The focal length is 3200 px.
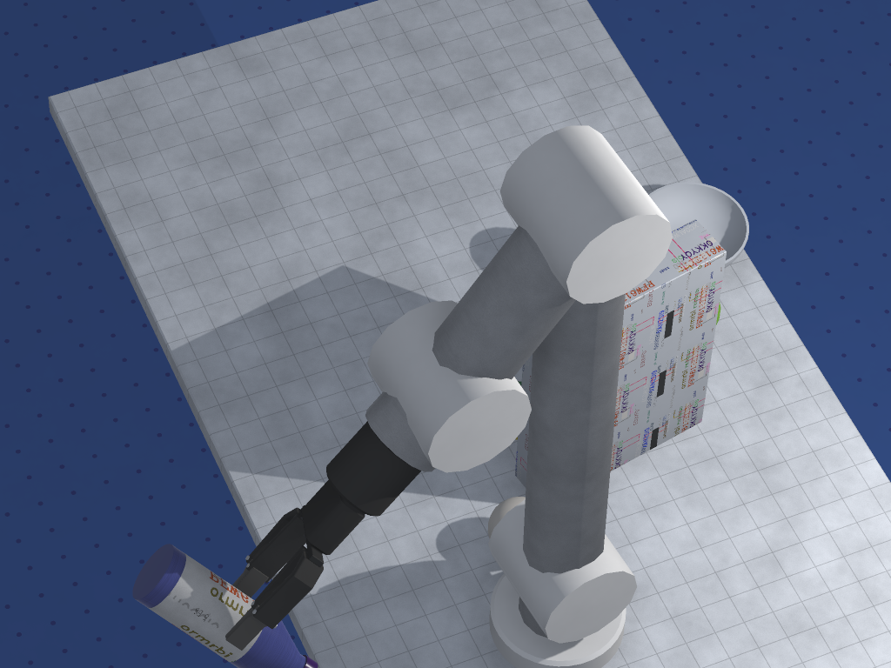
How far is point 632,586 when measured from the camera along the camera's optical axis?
3217mm

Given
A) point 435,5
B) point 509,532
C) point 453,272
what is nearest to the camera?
point 509,532

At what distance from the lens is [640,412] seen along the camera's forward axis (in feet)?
11.132

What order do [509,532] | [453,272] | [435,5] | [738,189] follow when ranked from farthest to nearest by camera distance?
[738,189], [435,5], [453,272], [509,532]

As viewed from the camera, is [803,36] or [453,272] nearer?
[453,272]

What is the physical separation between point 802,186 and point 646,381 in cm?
137.8

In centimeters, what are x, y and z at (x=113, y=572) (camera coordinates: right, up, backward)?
(-43.8, -31.5, -422.1)

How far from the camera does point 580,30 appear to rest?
385.0cm

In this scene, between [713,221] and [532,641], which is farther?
[713,221]

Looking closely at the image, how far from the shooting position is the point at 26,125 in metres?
4.703

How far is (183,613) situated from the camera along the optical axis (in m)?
2.950

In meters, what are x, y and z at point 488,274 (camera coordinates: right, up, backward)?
(0.038, 0.053, -2.829)

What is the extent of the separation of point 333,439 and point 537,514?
0.411 metres

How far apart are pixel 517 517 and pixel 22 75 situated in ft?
5.883

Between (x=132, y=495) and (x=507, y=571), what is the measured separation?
3.856ft

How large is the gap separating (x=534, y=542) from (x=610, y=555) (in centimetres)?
8.6

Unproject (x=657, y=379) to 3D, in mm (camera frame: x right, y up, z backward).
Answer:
(223, -48, -3364)

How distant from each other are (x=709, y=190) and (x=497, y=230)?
9.69 inches

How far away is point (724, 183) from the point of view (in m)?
4.668

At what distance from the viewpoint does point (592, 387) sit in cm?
293.3

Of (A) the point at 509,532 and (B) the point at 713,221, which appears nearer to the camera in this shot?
(A) the point at 509,532

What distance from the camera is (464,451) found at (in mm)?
2896

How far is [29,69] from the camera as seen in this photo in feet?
15.659
